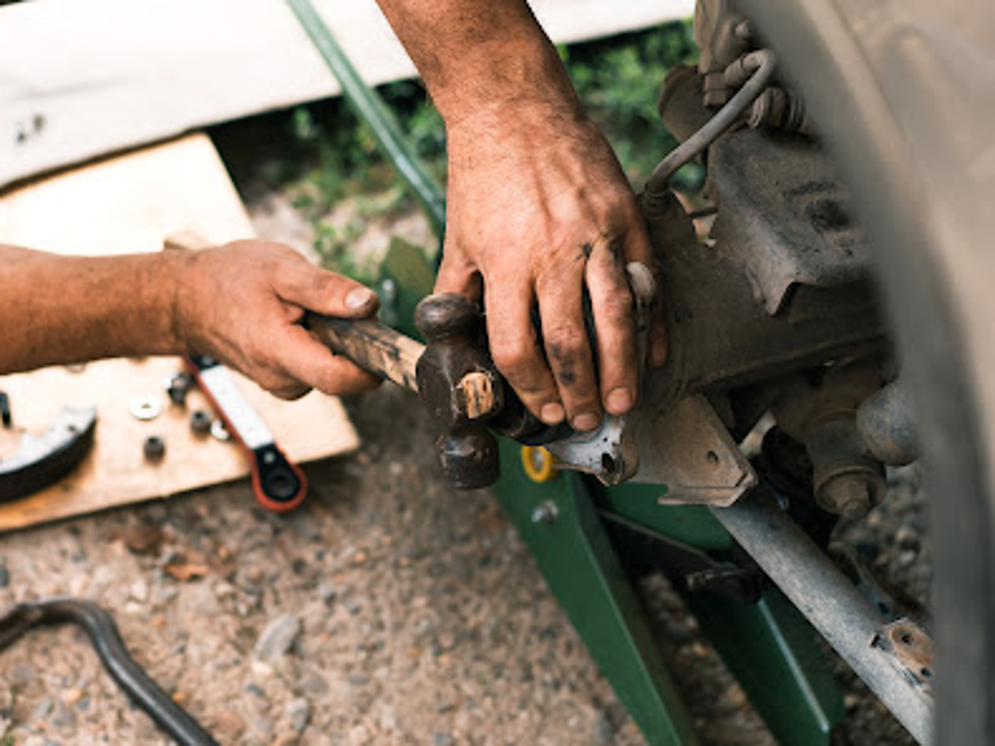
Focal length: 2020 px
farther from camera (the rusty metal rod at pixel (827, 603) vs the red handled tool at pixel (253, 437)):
the red handled tool
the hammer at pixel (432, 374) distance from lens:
109 cm
